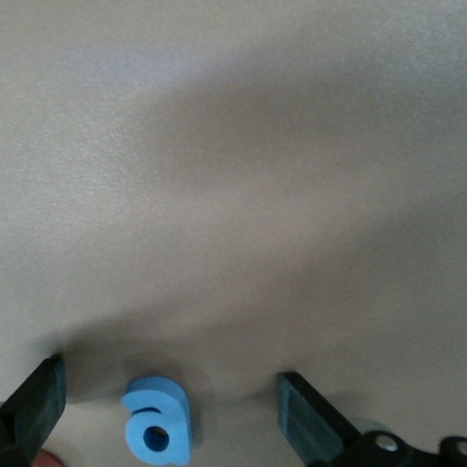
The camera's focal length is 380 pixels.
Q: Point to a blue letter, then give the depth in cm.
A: (160, 421), 14 centimeters
